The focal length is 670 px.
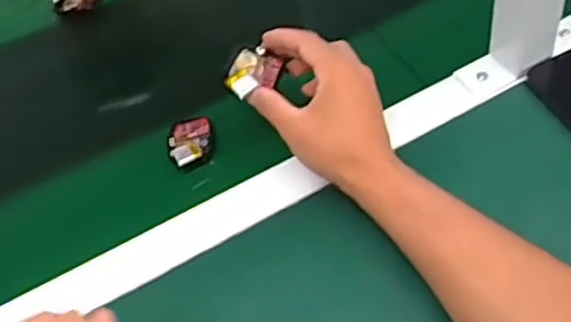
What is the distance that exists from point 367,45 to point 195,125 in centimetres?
18.3

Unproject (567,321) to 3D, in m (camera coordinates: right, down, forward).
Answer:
(0.158, 0.089, 0.363)

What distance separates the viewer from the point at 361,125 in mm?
463

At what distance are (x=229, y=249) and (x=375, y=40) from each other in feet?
0.806

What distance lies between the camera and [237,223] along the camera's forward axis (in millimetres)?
521

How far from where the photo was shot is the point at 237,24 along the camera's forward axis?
1059 millimetres

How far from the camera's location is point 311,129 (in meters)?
0.471

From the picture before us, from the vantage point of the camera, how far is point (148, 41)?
112.3 cm

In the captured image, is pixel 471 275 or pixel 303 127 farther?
pixel 303 127

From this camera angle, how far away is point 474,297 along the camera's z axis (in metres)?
0.403

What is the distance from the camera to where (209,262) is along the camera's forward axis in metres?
0.517

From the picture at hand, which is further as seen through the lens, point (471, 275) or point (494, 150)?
point (494, 150)

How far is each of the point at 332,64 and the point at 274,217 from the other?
129 millimetres

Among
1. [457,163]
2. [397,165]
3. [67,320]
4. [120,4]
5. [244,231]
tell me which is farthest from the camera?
[120,4]

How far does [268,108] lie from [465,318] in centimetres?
20.8

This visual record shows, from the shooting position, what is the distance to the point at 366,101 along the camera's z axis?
47.6cm

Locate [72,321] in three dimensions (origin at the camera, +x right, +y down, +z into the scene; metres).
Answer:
(-0.119, 0.090, 0.389)

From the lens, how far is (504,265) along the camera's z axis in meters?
0.393

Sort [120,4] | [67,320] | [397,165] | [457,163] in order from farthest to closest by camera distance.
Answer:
[120,4]
[457,163]
[397,165]
[67,320]

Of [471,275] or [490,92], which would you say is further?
[490,92]

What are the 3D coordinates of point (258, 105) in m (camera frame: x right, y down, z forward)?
(-0.020, -0.043, 0.513)

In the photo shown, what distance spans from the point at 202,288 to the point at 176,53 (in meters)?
0.683

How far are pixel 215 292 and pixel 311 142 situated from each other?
0.138m
